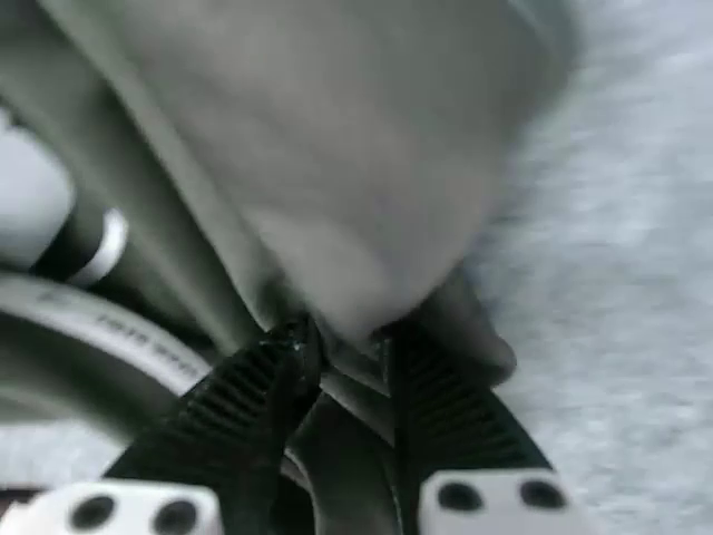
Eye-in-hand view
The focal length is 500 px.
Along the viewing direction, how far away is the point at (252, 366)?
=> 10.9 centimeters
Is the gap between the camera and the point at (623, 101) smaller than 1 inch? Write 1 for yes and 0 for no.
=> 0
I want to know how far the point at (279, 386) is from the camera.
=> 10.6 centimeters
